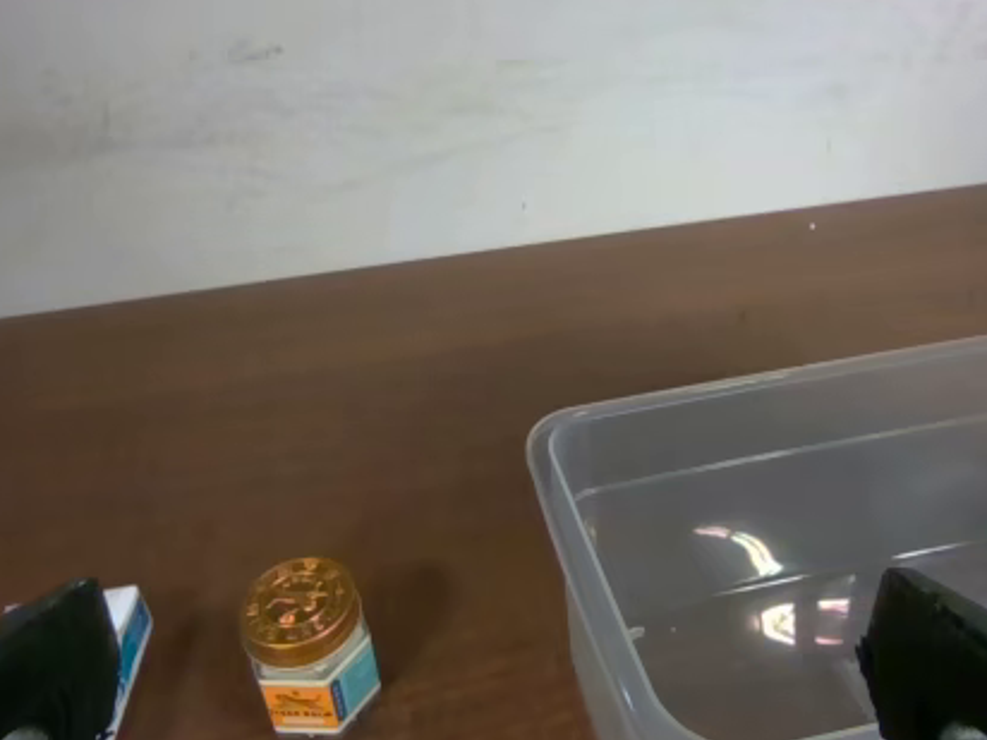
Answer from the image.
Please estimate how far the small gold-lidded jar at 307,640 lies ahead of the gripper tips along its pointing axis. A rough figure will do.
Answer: Around 11 centimetres
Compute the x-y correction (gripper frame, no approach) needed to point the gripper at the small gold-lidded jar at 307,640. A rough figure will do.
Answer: Left 6 centimetres, then down 13 centimetres
